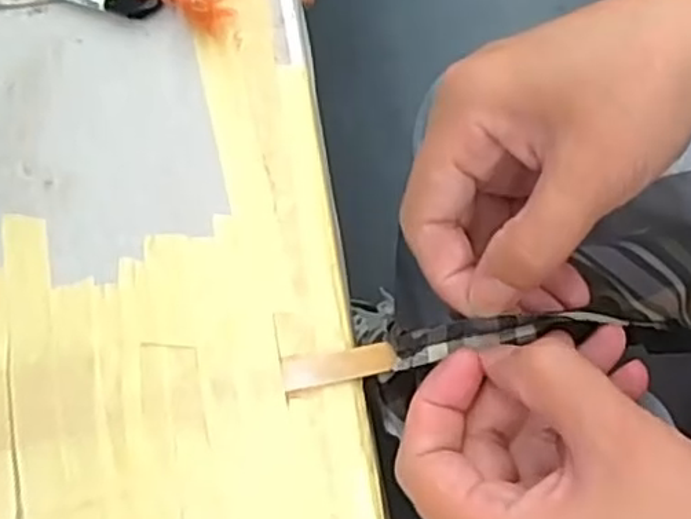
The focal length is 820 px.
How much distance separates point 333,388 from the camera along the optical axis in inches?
10.17

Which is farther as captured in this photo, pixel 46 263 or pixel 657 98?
pixel 46 263

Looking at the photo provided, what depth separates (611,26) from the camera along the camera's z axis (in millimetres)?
226

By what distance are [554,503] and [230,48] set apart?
7.61 inches

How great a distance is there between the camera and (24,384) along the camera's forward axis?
266 millimetres

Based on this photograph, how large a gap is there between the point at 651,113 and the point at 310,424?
13.7 cm

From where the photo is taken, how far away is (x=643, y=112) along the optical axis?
22.3cm

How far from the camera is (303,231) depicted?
0.912ft

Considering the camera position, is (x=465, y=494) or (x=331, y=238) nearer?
(x=465, y=494)

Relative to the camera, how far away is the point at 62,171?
0.958 ft

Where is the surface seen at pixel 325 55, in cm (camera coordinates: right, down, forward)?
(-2.2, -24.3, 99.3)

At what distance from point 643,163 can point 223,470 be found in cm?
15.3

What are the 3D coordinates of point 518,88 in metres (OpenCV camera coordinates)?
(0.049, -0.048, 0.230)

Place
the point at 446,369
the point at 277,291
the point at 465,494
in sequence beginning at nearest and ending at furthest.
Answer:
the point at 465,494
the point at 446,369
the point at 277,291

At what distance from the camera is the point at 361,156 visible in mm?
1008

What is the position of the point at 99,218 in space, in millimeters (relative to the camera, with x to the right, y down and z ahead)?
(-81, -14, 284)

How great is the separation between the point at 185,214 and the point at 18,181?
0.195 feet

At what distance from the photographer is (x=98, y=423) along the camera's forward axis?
260 millimetres

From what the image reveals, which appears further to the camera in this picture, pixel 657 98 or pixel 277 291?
pixel 277 291

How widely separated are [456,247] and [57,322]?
0.425ft

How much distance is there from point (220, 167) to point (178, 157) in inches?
0.61

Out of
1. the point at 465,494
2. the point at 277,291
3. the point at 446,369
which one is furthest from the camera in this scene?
the point at 277,291

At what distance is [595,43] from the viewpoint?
8.89 inches
